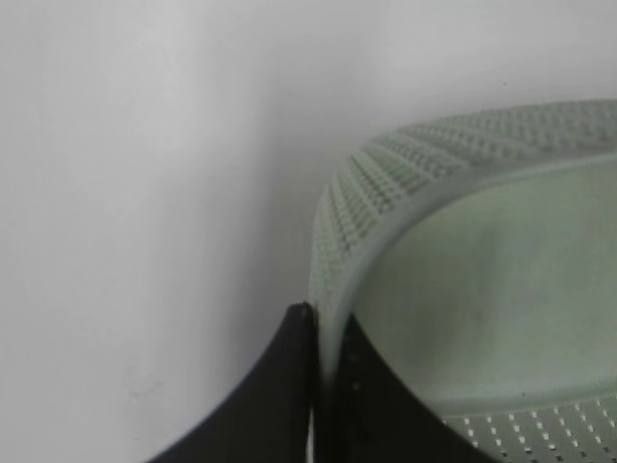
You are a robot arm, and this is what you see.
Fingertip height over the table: 12.2 centimeters
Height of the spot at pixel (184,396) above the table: 0.0 centimeters
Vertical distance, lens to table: 22.7 centimeters
